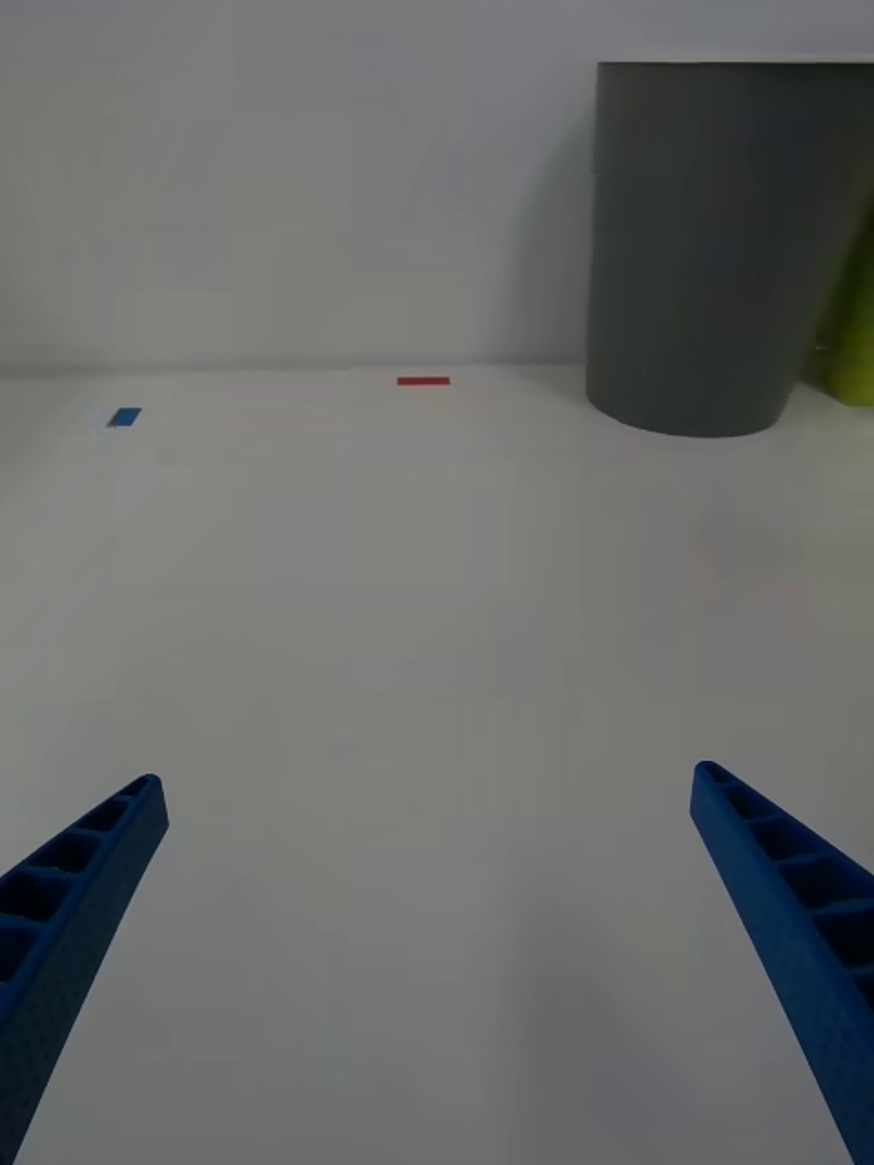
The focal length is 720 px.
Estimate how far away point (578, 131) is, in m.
0.552
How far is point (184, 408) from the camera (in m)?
0.569
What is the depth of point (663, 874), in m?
0.238
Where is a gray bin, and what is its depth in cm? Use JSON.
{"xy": [720, 248], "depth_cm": 44.5}
